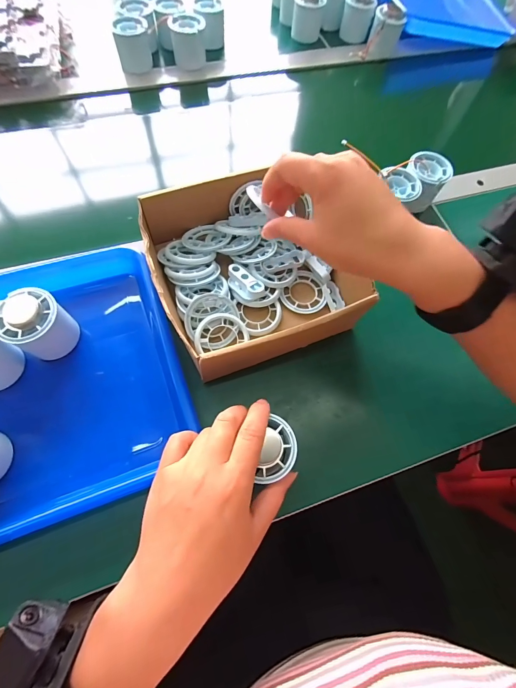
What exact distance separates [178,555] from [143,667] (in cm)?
6.5

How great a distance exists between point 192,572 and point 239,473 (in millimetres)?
63

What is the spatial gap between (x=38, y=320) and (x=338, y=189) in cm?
27.3

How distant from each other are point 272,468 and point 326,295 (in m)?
0.205

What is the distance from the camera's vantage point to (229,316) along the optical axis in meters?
0.343

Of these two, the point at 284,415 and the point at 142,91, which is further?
the point at 142,91

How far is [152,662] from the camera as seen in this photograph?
195 mm

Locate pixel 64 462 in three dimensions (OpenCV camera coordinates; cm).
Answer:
(-19.9, 12.2, 33.4)

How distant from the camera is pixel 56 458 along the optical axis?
32.9cm

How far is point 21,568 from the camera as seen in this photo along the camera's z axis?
1.507ft

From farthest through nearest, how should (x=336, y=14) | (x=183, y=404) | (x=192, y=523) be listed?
(x=336, y=14) > (x=183, y=404) > (x=192, y=523)

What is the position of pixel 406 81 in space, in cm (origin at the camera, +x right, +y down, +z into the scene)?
(30.3, -53.6, 66.3)

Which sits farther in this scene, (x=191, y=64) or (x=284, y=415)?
(x=191, y=64)

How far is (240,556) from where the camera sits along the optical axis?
21.7 centimetres

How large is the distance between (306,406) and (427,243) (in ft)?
0.618

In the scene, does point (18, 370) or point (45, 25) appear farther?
point (45, 25)

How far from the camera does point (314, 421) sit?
0.331 metres

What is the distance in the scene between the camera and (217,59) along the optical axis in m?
0.567

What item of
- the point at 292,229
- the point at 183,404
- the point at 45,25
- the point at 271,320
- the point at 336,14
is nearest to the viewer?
the point at 292,229

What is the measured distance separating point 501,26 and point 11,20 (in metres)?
0.860

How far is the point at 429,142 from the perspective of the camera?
2.739 ft

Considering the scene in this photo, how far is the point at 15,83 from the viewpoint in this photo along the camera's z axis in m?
0.473

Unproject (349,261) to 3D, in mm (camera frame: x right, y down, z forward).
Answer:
(69, -62, 242)
